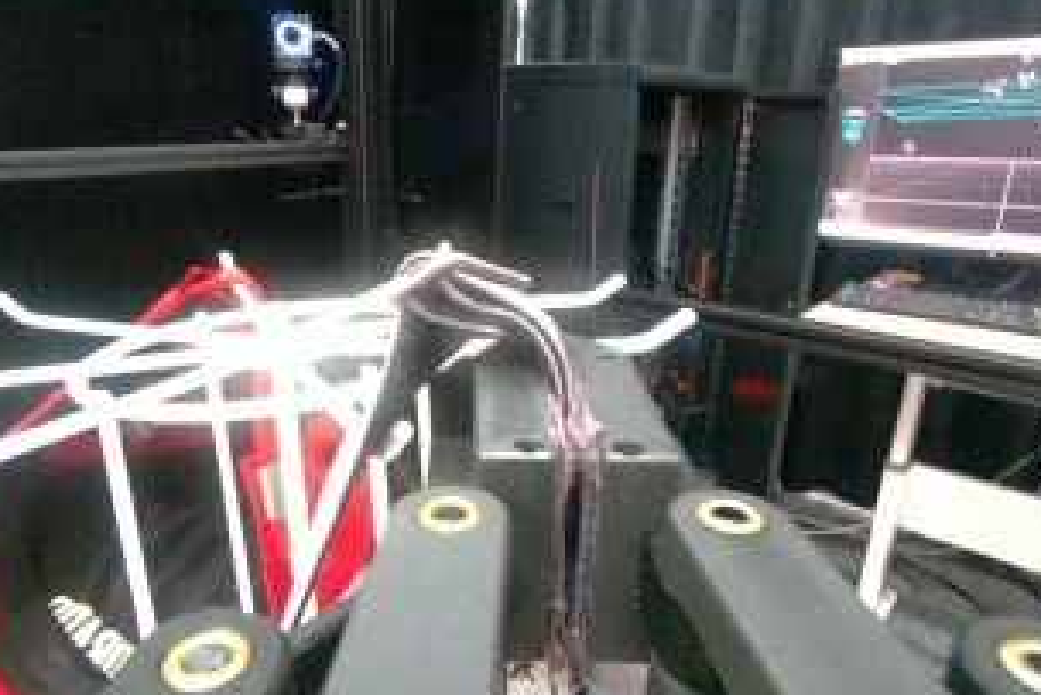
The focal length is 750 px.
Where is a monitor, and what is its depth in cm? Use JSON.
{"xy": [1015, 145], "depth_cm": 123.3}
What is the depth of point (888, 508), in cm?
150.7
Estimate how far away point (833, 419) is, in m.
2.002
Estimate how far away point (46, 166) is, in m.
1.060
